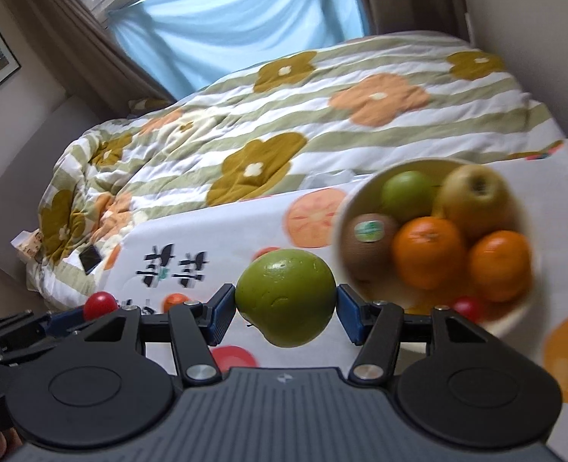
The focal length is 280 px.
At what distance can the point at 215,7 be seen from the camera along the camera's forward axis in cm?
109.2

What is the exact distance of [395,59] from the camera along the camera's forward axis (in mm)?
794

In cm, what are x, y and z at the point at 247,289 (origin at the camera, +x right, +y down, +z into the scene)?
(-1.7, 2.7, 12.6)

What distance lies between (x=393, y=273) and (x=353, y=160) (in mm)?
427

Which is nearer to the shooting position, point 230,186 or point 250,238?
point 250,238

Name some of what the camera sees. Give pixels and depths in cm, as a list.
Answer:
- yellowish apple (474, 198): 19.4 cm
- small red tomato (468, 308): 17.8 cm
- kiwi (367, 239): 23.2 cm
- cream bowl (346, 213): 26.9 cm
- green apple (286, 297): 11.9 cm

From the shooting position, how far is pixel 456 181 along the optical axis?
0.690 feet

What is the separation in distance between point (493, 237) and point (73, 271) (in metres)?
1.06

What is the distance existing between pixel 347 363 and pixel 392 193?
157 mm

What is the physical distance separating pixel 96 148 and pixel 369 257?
1309mm

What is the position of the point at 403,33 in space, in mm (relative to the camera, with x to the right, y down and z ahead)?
(518, -842, 921)

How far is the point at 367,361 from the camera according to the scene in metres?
0.06

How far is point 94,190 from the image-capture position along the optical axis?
92.5 centimetres

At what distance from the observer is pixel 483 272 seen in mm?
179

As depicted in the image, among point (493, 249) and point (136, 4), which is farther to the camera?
point (136, 4)

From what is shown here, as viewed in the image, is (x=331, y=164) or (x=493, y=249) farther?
(x=331, y=164)

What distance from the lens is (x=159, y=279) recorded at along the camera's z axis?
35.7 cm

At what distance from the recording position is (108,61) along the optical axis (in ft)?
3.85
